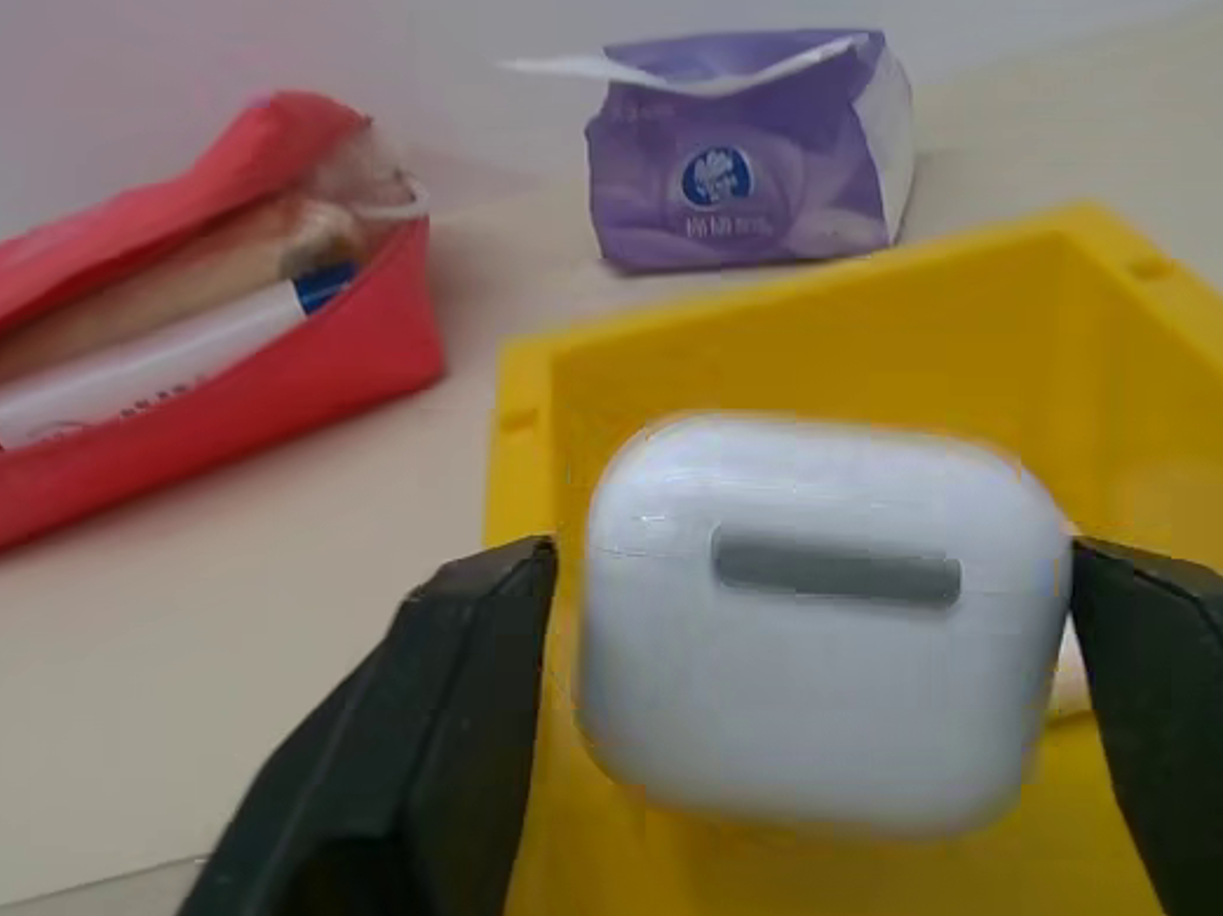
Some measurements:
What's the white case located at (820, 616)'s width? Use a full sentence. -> The white case located at (820, 616) measures 5.0cm across.
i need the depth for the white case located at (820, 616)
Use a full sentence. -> Along the camera's viewing axis, the white case located at (820, 616) is 9.6cm out.
